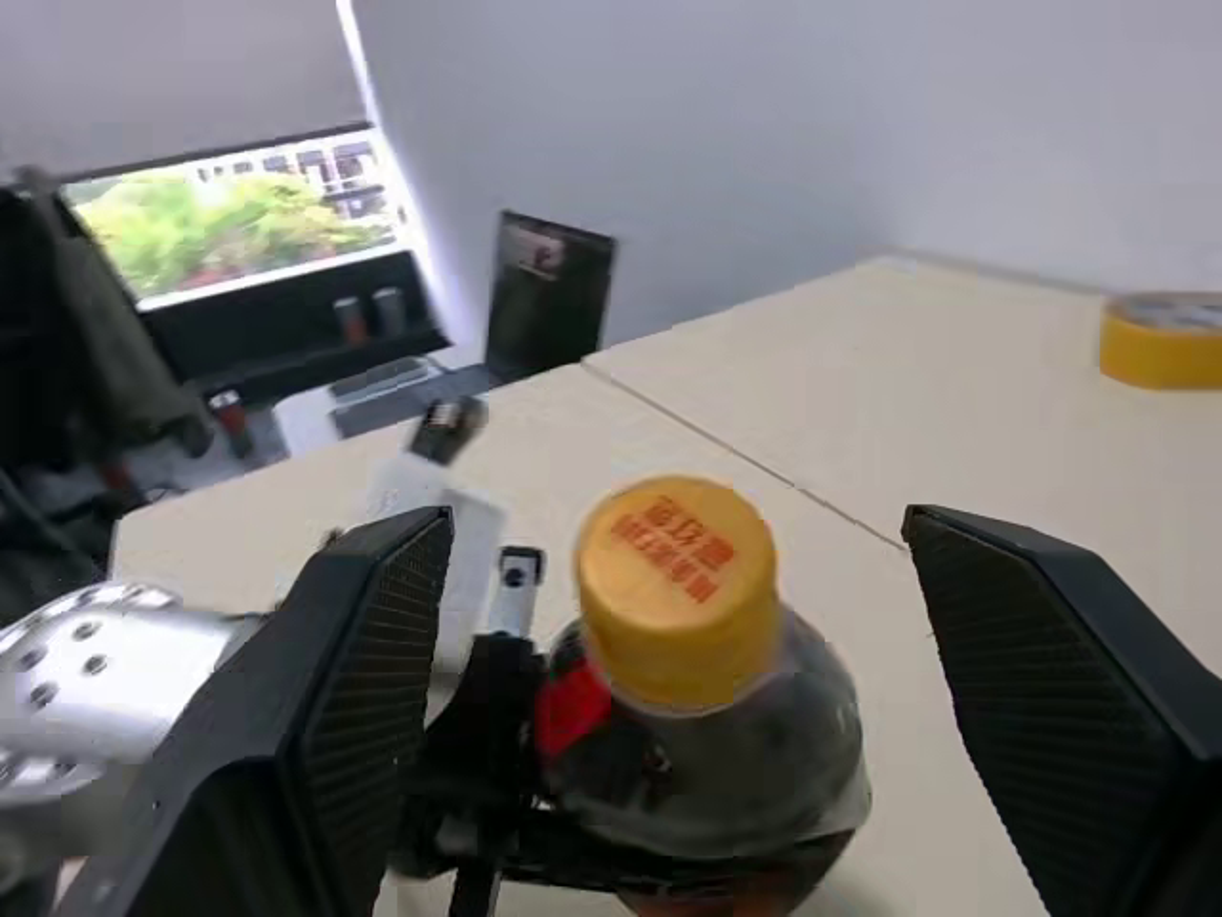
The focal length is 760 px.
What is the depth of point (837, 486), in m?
0.455
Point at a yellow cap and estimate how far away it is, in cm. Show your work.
Pixel: (676, 554)
Edge pixels: (669, 476), (687, 707)
Size in the image = √((687 − 669)² + (707 − 476)²) = 232 px
Actual size ≈ 3.0 cm
Depth = focal length × actual size / size in the image = 760 × 3.0 / 232 = 9.8 cm
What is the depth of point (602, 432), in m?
0.573
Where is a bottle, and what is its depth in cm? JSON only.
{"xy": [701, 707], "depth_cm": 9.9}
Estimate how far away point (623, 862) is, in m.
0.134
